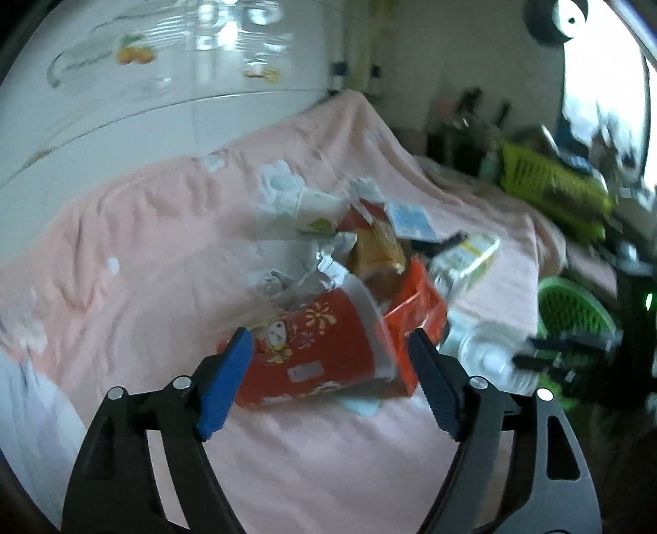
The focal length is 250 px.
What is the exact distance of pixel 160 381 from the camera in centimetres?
18.1

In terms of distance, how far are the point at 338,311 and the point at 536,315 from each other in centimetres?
30.1

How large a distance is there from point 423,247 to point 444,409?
278mm

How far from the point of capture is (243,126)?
39.2 centimetres

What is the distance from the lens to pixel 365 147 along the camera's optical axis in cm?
52.7

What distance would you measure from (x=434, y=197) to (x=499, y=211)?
178 millimetres

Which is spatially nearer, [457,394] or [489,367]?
[457,394]

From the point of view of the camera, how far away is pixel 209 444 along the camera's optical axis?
146 millimetres

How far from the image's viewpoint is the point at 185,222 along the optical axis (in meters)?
0.330

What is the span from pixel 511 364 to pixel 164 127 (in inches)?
21.37

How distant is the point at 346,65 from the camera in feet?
1.601

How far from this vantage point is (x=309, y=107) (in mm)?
499

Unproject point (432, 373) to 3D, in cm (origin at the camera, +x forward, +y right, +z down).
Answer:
(8.1, 3.7, 3.9)

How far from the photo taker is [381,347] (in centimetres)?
15.6

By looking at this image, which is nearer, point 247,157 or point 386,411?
point 386,411

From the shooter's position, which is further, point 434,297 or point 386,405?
point 434,297

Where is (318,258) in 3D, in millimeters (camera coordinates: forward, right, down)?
(187, -9, -5)
